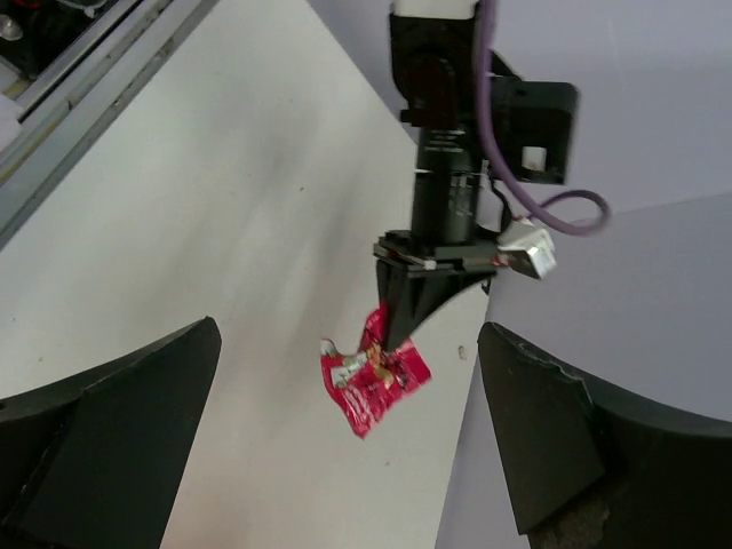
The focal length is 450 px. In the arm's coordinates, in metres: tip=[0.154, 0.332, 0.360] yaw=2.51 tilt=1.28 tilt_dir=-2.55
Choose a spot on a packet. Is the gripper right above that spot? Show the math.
Packet: at (367, 382)
Going straight down, the gripper lands at: (48, 360)
Error right in the image ≈ 0.187 m
Error up in the image ≈ -0.015 m
Image right, in the arm's axes = (cos(yaw), sin(yaw)) = (cos(2.51), sin(2.51)) = (-0.807, 0.590)
Image up, in the arm's axes = (-sin(yaw), cos(yaw)) = (-0.590, -0.807)
Move = error right * image right + error up * image up = 0.187 * (-0.807, 0.590) + (-0.015) * (-0.590, -0.807) = (-0.142, 0.122) m
Target = tip + move = (0.154, 0.332) + (-0.142, 0.122) = (0.012, 0.454) m
Length of the move = sqrt((-0.142)^2 + 0.122^2) = 0.187 m
Lined up (within 0.02 m)? 0.187 >= 0.02, so no
